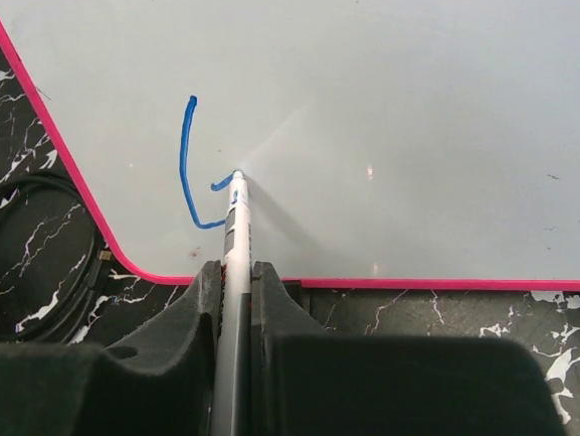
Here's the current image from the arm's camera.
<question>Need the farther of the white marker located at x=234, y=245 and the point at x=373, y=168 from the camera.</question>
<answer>point at x=373, y=168</answer>
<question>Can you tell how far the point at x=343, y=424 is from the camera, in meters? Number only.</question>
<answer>0.031</answer>
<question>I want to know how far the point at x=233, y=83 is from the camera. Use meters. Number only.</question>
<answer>0.169</answer>
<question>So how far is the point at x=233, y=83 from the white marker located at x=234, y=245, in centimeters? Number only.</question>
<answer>6.6</answer>
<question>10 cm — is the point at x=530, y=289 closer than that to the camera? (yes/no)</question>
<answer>No.</answer>
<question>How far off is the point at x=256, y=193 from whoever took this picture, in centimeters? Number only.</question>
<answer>20.0</answer>
